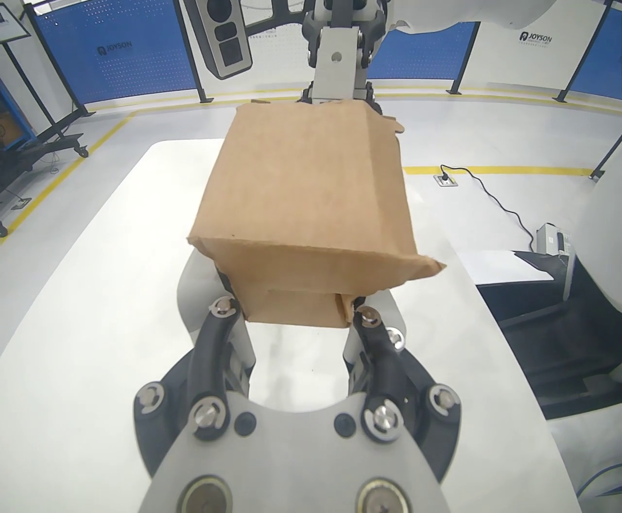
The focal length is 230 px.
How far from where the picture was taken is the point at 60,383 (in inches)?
8.88

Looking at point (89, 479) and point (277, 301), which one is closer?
point (277, 301)

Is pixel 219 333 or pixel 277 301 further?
pixel 277 301

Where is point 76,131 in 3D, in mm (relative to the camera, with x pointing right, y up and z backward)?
(-2417, 1420, -2341)

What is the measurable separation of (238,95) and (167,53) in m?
0.81

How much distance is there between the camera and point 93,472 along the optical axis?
0.584 feet

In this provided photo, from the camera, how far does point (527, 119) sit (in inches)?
82.83

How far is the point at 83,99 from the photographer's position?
8.318 feet

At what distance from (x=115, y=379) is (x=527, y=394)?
42.7cm

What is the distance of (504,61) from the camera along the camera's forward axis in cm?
233.7

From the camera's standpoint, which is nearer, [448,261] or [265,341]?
[265,341]

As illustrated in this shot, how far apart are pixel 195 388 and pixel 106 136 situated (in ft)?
10.09

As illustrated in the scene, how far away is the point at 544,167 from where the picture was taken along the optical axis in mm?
1568

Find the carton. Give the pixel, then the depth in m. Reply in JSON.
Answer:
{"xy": [301, 194], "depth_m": 0.078}

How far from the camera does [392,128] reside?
3.93 inches

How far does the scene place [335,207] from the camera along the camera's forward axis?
7.5cm

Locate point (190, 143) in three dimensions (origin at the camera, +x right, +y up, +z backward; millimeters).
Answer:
(-269, 299, -576)

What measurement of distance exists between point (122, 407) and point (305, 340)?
192 millimetres
